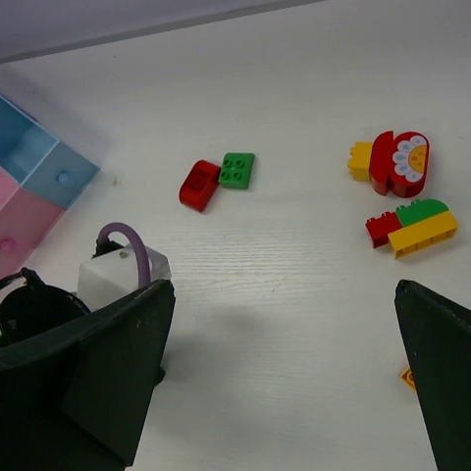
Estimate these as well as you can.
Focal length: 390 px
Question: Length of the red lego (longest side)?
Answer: 61 millimetres.

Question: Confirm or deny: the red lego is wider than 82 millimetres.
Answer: No.

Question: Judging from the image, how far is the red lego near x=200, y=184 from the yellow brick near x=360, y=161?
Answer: 189 millimetres.

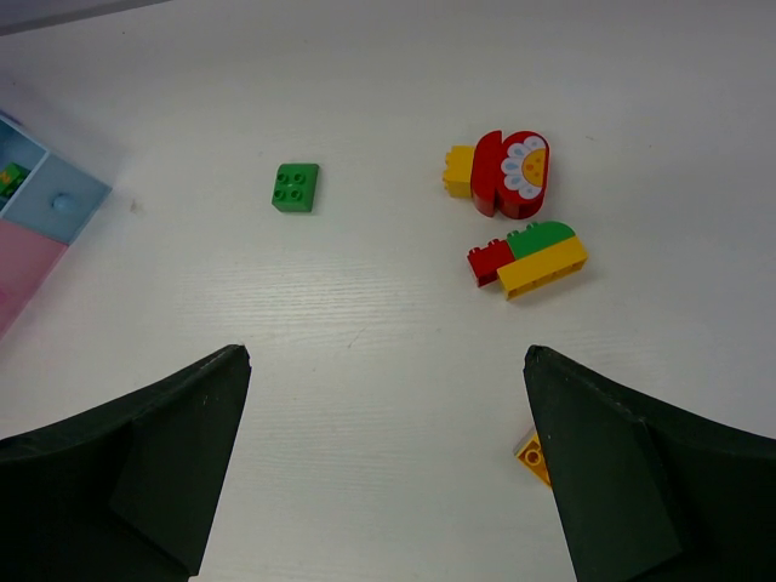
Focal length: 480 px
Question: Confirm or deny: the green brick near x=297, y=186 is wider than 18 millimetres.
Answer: Yes.

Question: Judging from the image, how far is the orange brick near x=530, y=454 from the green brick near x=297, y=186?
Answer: 291 millimetres.

